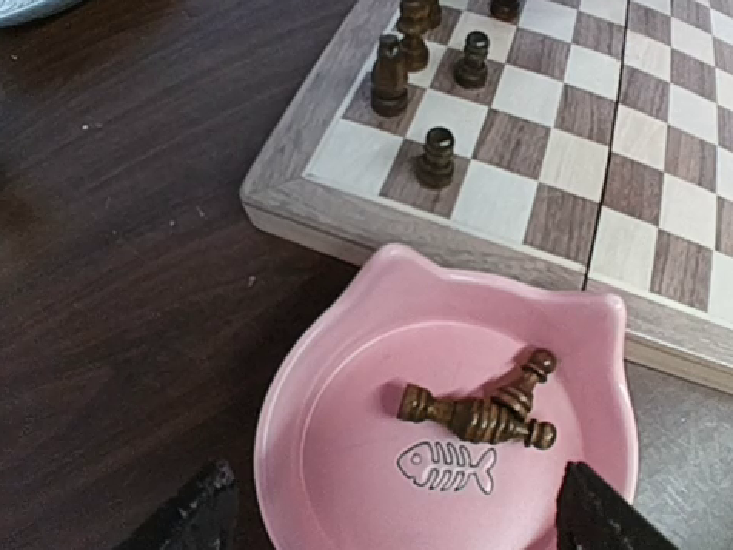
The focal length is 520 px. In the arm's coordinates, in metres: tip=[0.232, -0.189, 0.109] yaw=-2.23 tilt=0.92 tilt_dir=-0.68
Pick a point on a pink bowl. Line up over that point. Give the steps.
Pink bowl: at (333, 456)
Going straight down, the gripper lands at: (391, 487)
Offset right in the image ≈ -0.021 m
Offset up in the image ≈ 0.010 m
Image right, in the arm's axes = (cos(yaw), sin(yaw)) = (cos(-2.23), sin(-2.23)) = (-0.612, -0.790)
Image up, in the arm's axes = (-sin(yaw), cos(yaw)) = (0.790, -0.612)
Move = offset right * image right + offset up * image up = -0.021 * (-0.612, -0.790) + 0.010 * (0.790, -0.612) = (0.021, 0.010) m
Target = tip + move = (0.232, -0.189) + (0.021, 0.010) = (0.253, -0.179) m
Length of the move = sqrt(0.021^2 + 0.010^2) = 0.023 m
Already lined up (within 0.02 m)? 0.023 >= 0.02, so no
